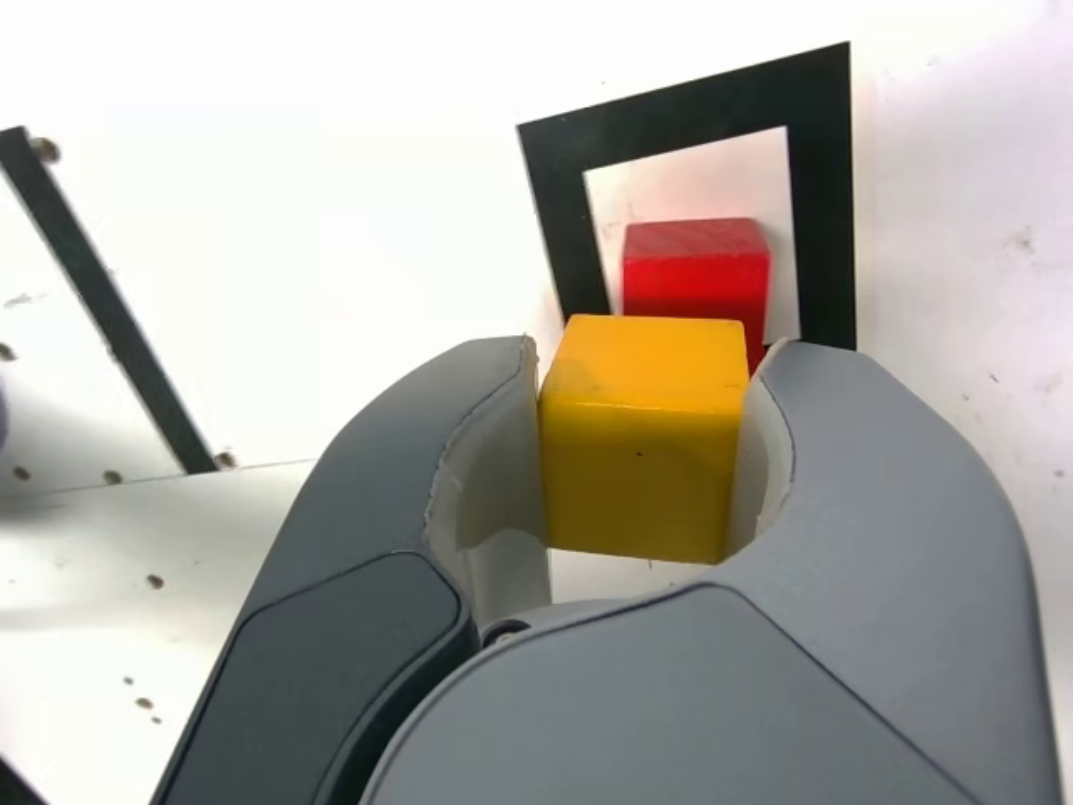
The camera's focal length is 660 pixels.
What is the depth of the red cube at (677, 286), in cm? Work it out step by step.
Actual size ≈ 3.9 cm
Edges: (623, 280), (766, 296)
Apparent size = sqrt((766 - 623)^2 + (296 - 280)^2) = 144 px
Distance from the camera = focal length * actual size / apparent size = 660 * 3.9 / 144 = 17.9 cm
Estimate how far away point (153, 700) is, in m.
0.40
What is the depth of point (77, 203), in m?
0.24
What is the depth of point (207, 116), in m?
0.22
